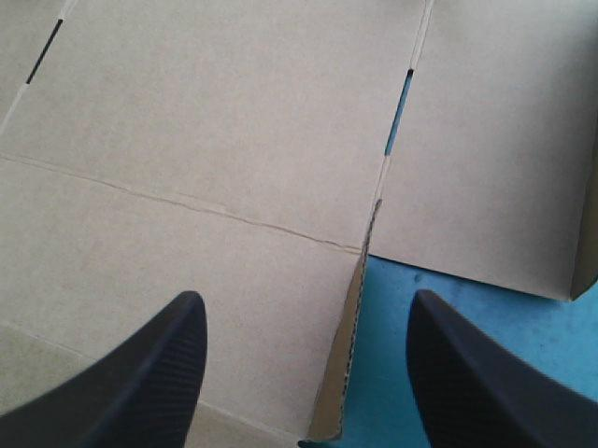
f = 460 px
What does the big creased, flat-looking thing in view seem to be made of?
Cardboard
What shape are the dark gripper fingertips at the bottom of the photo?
Blunt with rounded ends
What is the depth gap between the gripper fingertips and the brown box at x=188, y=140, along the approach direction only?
19.9cm
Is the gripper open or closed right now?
The gripper is open, with a wide gap between its two fingers.
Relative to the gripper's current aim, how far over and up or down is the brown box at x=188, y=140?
7.5cm left and 0.3cm up
